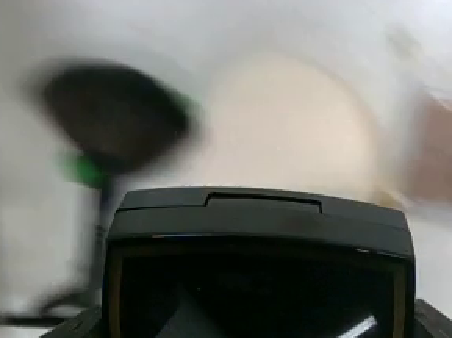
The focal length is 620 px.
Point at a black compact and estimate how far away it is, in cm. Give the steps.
Pixel: (257, 305)
Endpoints: (104, 309), (410, 329)
Apparent size = √((410 - 104)² + (329 - 309)²) = 307 px
Physical size ≈ 6.3 cm
Depth = focal length × physical size / apparent size = 620 × 6.3 / 307 = 12.7 cm
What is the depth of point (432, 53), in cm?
25.3
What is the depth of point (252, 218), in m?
0.124
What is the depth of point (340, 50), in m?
0.263
